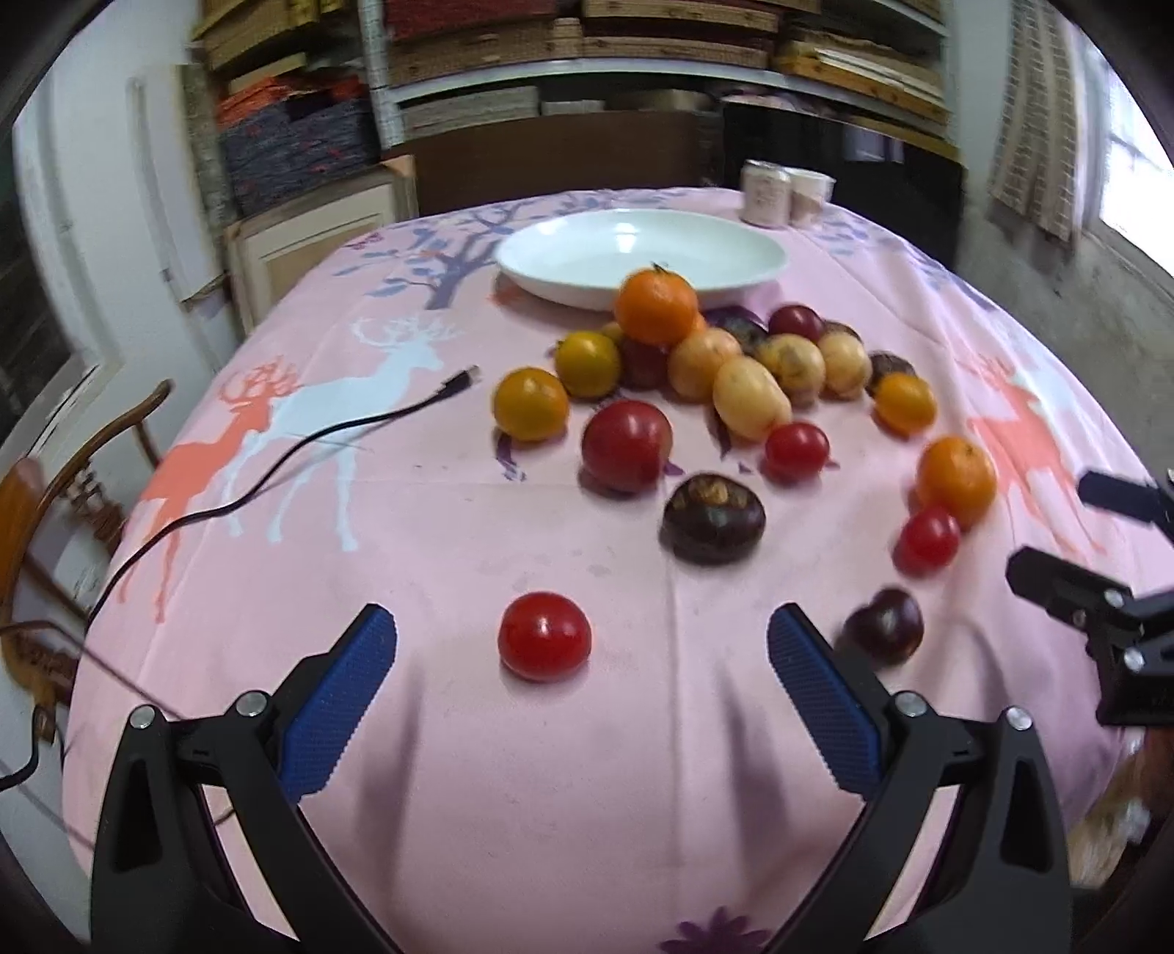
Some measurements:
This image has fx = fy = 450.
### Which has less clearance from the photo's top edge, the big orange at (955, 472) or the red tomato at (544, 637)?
the big orange

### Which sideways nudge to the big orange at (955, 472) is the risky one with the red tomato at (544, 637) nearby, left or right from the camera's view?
left

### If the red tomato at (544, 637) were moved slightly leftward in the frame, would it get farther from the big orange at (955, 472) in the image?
yes

